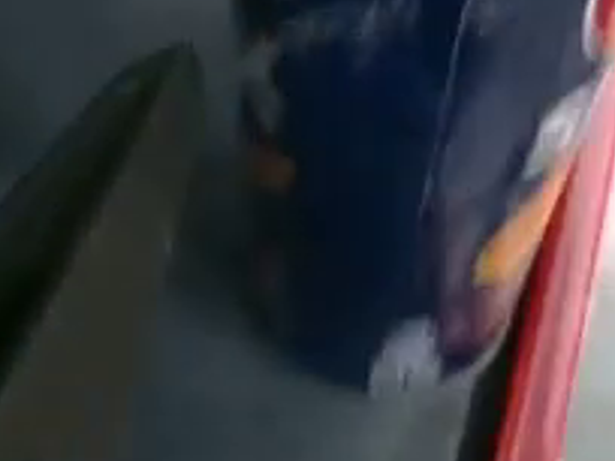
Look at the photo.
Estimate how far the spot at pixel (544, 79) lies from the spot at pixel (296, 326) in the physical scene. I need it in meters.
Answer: 0.103 m.
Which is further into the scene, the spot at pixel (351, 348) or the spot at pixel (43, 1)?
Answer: The spot at pixel (43, 1).
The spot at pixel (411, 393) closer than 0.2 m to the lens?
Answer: No.
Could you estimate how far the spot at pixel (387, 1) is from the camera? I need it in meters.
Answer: 0.141 m.
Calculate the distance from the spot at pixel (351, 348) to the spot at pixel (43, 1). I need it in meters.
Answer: 0.146 m.
